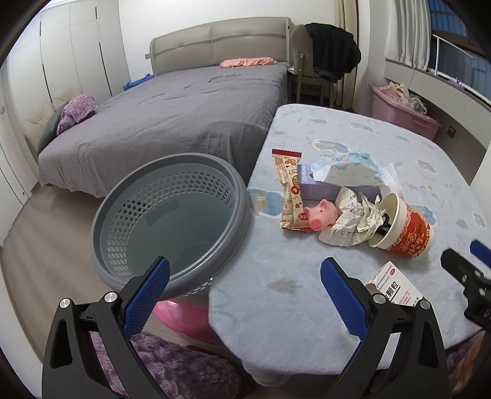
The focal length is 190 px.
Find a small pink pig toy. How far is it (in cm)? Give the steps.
Position in the image: (319, 213)
Edge pixels: (317, 204), (328, 226)
Size in the image = √((328 − 317)² + (226 − 204)²) = 25 px
Real size ≈ 2.8 cm
Distance from the camera = focal length × real size ÷ size in the image = 190 × 2.8 ÷ 25 = 21.3 cm
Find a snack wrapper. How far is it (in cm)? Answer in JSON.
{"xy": [290, 190], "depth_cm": 22.9}
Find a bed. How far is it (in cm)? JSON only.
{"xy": [190, 101], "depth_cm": 55.8}
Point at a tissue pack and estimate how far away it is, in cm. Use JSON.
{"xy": [343, 175], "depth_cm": 21.3}
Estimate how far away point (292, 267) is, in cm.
19.9
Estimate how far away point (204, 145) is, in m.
0.42
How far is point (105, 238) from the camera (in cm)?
25.2
